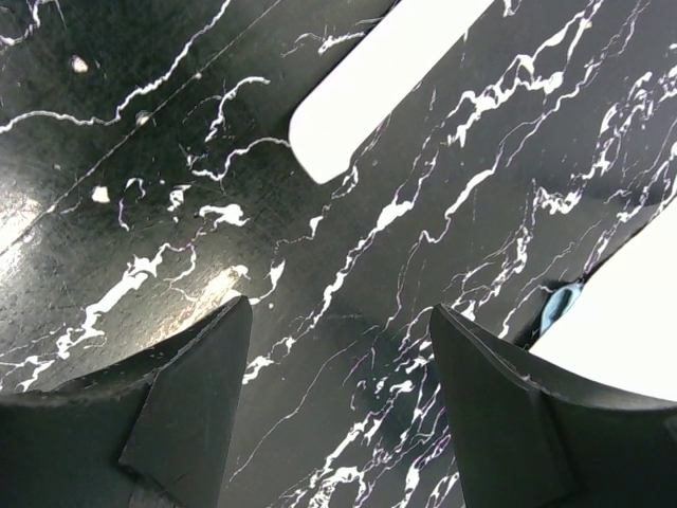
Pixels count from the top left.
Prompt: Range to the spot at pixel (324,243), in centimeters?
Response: 23.5

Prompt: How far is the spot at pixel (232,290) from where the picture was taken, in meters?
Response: 0.213

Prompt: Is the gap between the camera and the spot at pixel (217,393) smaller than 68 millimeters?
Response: No

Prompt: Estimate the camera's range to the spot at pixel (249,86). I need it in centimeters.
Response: 18.7

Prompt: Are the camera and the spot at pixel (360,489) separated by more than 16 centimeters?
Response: Yes

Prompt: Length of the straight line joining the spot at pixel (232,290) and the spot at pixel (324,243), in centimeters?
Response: 5.7

